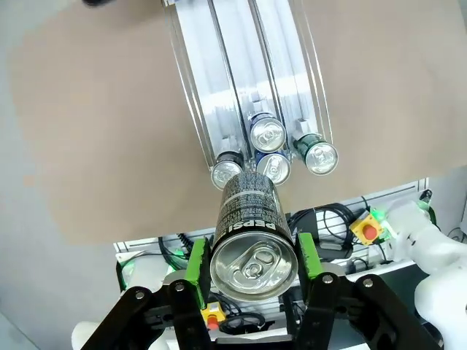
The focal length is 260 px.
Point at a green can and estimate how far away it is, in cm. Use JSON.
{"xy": [318, 154], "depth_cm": 38.4}
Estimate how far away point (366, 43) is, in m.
0.444
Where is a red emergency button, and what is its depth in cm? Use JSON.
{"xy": [214, 326], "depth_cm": 78.0}
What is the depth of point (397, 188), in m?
0.699
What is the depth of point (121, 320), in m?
0.092
